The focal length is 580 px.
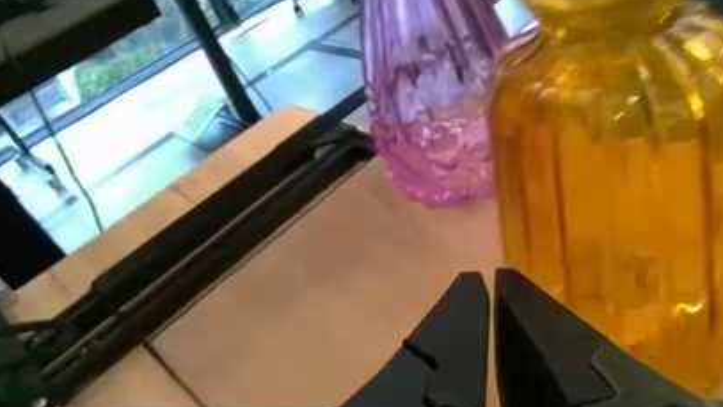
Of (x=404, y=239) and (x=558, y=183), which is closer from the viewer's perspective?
(x=558, y=183)

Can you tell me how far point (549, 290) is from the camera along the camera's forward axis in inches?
5.13

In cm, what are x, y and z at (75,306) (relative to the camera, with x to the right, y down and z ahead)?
(-22.8, 8.3, 49.5)

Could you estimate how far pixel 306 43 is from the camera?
3.159m

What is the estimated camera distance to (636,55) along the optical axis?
0.331 ft

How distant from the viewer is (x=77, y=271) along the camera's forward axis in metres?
0.569

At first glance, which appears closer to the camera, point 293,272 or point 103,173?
point 293,272

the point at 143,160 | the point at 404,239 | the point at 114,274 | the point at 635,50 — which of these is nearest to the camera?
the point at 635,50

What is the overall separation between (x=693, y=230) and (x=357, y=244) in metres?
0.140

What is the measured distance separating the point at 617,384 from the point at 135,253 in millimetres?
513

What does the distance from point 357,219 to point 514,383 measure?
16.9cm

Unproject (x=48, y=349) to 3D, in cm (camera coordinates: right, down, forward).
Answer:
(-23.1, 10.9, 46.2)

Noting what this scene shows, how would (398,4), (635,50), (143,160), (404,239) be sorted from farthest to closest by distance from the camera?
(143,160)
(404,239)
(398,4)
(635,50)

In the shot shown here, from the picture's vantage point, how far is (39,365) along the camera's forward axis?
1.472 feet

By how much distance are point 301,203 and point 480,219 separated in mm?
323

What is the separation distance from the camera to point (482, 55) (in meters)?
0.202

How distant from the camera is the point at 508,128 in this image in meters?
0.116

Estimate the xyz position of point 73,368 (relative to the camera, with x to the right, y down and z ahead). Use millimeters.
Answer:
(-207, 120, 446)

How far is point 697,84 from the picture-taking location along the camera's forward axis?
0.101 meters

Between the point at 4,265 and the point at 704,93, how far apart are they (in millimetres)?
845

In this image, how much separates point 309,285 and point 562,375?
168 millimetres

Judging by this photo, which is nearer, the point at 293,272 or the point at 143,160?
the point at 293,272

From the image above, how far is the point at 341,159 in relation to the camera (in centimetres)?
54.2
